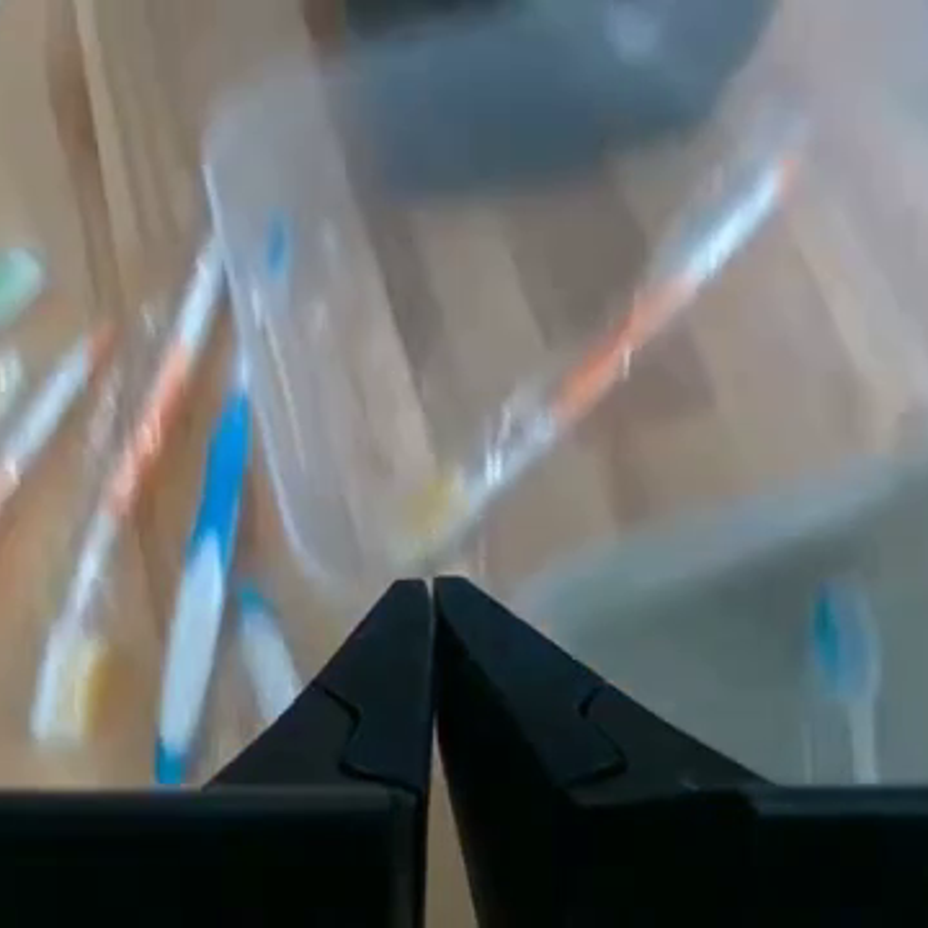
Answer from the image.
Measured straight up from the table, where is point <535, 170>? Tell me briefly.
It's 0.0 cm up.
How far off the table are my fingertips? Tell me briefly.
The tips are 13.0 cm up.
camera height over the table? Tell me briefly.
It's 23.9 cm up.
